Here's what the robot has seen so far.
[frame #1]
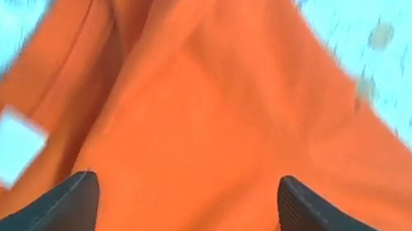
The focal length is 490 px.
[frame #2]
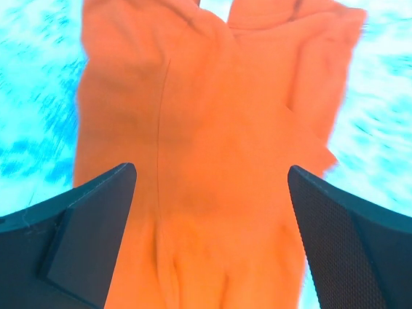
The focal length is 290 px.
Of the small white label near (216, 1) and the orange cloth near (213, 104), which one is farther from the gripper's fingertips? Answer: the small white label
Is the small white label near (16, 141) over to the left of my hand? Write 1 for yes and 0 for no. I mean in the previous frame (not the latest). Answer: 1
